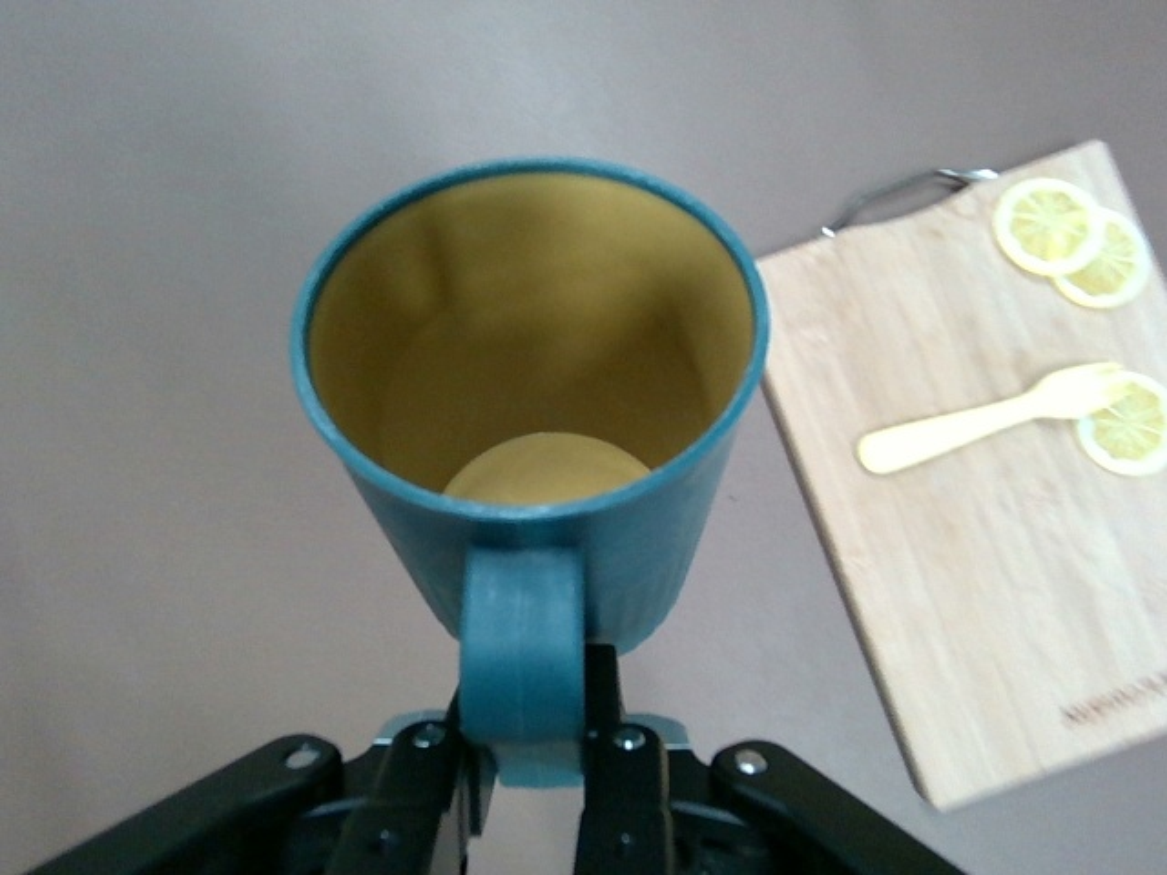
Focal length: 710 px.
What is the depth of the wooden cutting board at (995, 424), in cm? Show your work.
Actual size ≈ 32.3 cm
Endpoints: (920, 212), (1111, 749)
Apparent size = √((1111 − 920)² + (749 − 212)²) = 570 px
Depth = focal length × actual size / apparent size = 710 × 32.3 / 570 = 40.2 cm
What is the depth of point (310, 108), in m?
0.449
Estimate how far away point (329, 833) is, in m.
0.106
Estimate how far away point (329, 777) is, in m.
0.109
